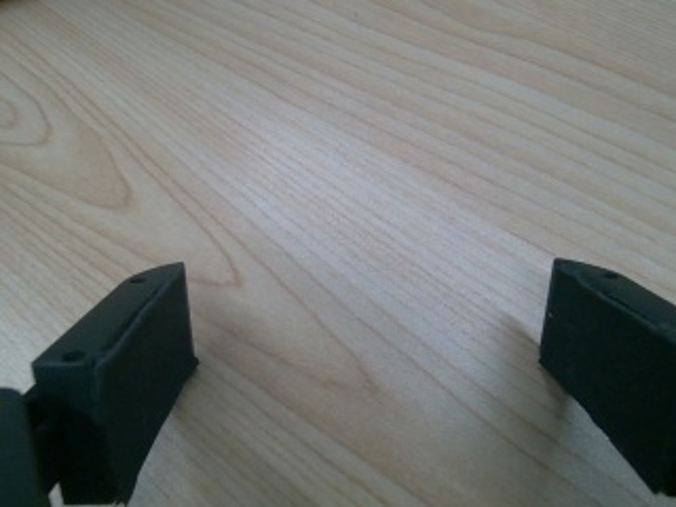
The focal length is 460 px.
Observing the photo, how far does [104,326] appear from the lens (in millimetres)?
64

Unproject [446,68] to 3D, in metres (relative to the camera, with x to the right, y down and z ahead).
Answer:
(0.035, -0.060, 0.150)

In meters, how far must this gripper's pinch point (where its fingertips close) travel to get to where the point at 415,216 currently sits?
0.02

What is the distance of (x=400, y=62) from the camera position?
151 mm

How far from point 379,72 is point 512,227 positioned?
6.7cm

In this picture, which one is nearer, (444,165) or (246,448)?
(246,448)

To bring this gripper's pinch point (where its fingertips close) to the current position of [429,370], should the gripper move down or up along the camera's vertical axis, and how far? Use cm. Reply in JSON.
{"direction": "down", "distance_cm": 2.0}

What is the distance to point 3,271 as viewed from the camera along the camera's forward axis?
112mm

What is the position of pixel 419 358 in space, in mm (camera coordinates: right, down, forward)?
(18, 23, 104)

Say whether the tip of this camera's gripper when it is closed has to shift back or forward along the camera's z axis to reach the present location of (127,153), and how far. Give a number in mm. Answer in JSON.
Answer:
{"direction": "forward", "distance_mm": 18}

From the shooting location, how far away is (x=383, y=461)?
93 mm

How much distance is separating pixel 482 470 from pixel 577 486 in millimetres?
19

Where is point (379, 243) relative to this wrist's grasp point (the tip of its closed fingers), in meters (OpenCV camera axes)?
(0.004, -0.009, 0.005)

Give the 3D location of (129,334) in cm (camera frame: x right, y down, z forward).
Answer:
(-2.9, 1.1, 6.4)

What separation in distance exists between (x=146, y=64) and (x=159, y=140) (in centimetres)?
3.5

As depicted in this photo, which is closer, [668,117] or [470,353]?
[470,353]

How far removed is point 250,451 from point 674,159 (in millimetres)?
139

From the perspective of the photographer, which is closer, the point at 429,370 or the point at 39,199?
the point at 429,370

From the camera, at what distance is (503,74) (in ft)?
0.49

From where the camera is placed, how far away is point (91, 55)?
15.1 cm

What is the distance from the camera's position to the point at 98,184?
0.12 m

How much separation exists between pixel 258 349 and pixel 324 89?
85 mm

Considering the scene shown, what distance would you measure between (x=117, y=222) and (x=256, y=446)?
6.8 cm

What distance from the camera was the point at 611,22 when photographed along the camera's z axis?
16.2 cm

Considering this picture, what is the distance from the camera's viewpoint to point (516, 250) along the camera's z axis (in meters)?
0.12
